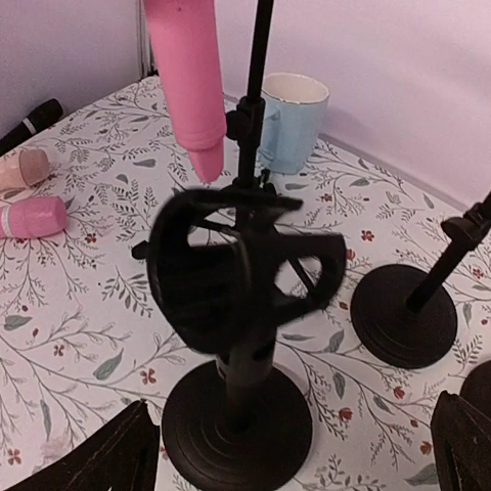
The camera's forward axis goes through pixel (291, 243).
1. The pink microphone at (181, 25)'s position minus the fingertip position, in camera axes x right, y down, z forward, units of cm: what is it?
-4.9, -14.9, 3.5
